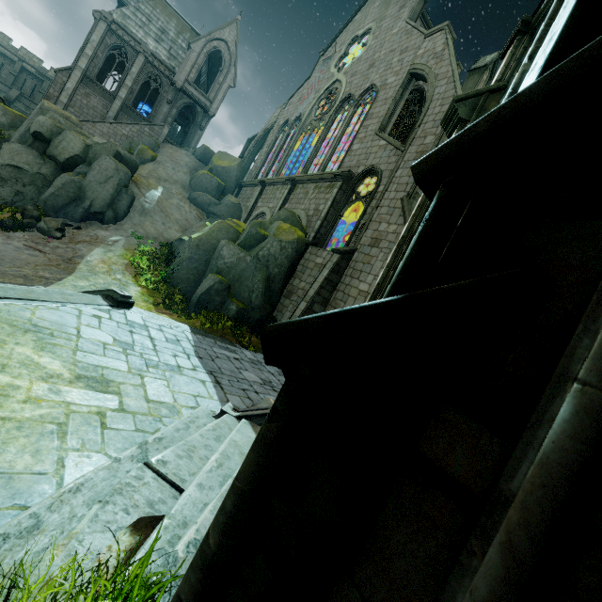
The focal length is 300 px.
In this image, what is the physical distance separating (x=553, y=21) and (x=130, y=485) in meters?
4.83

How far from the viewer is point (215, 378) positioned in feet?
25.7

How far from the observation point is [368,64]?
21.5 m

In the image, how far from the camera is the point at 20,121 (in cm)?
2186

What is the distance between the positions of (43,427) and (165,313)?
9.85 metres

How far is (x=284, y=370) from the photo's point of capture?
103 centimetres

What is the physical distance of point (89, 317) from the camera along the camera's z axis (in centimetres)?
756

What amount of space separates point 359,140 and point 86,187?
16287 millimetres

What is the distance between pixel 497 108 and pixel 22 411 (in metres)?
5.31

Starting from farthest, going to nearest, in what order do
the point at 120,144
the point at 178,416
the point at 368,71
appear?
the point at 120,144 → the point at 368,71 → the point at 178,416

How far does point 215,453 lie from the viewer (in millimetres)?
4152

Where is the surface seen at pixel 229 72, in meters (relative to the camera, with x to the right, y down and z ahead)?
(-7.59, -24.37, 32.16)

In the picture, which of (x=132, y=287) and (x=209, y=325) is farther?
(x=132, y=287)

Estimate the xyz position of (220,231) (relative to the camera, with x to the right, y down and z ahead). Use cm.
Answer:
(-473, -407, 1770)

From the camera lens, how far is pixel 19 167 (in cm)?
1712

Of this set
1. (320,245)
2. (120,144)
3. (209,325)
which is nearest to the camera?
(209,325)

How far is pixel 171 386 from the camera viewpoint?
626cm

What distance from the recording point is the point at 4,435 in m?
3.29

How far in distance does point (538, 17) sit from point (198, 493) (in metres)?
9.09

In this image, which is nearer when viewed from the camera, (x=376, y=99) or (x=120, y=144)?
(x=376, y=99)

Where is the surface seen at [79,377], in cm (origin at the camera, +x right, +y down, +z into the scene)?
(-365, 126, 495)

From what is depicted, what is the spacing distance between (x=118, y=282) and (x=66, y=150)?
33.3 feet

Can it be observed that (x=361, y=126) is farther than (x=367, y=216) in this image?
Yes
